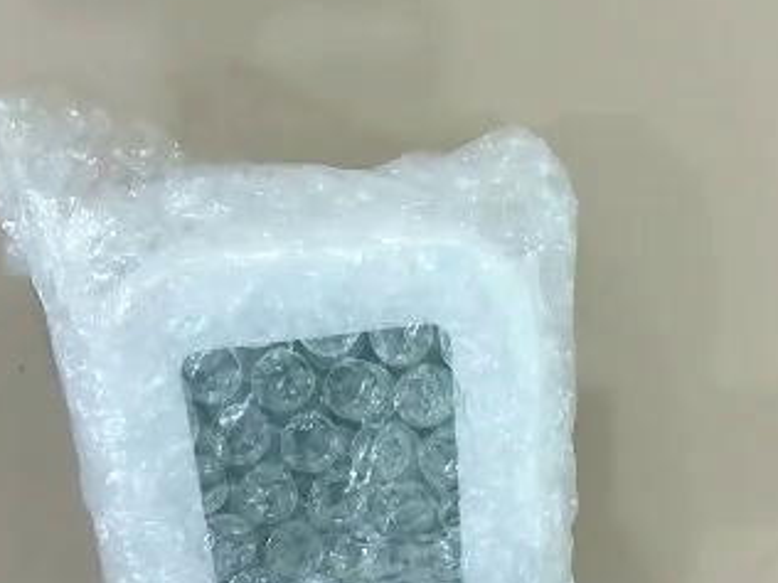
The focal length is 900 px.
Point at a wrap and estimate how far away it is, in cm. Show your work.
Pixel: (328, 571)
Edges: (89, 514), (572, 514)
Apparent size = 572 - 89 = 483 px
Physical size: about 7.9 cm
Distance from the camera = focal length * physical size / apparent size = 900 * 7.9 / 483 = 14.7 cm
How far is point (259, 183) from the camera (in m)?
0.134
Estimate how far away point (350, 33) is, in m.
0.170
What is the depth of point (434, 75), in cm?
17.4
